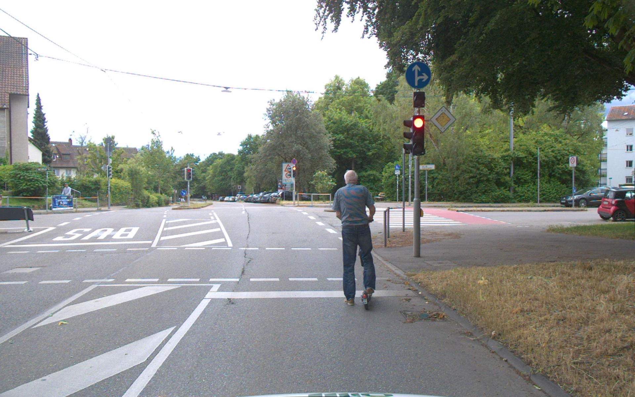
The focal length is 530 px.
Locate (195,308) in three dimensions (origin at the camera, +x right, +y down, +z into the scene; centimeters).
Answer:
(-169, 142, 708)

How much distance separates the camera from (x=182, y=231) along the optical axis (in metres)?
19.0

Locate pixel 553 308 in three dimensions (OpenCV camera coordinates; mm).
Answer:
(2516, 1174, 5817)

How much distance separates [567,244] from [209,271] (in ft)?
29.7

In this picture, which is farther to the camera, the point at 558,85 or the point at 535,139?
the point at 535,139

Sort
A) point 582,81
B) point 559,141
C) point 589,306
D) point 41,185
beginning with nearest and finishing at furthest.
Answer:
point 589,306 → point 582,81 → point 41,185 → point 559,141

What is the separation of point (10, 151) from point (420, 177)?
33.7m

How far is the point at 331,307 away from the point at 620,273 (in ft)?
13.9

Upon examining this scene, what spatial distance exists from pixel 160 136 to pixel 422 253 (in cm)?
5418

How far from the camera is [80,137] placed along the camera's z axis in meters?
74.7

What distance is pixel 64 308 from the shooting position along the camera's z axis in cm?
701

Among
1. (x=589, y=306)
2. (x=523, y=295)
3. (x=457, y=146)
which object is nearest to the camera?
(x=589, y=306)

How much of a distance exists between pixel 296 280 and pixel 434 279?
2.44 meters

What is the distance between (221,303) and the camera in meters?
7.41

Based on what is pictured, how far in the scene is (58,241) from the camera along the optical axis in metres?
16.1

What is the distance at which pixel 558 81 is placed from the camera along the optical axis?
15.6 meters

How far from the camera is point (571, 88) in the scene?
57.9ft

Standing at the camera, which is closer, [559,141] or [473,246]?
[473,246]

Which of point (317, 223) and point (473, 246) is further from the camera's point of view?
point (317, 223)

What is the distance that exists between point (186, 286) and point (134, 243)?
23.7 feet

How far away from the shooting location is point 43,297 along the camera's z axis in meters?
7.72

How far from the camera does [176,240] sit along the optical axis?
635 inches

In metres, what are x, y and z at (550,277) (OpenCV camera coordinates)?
(3.21, 1.10, 7.51)
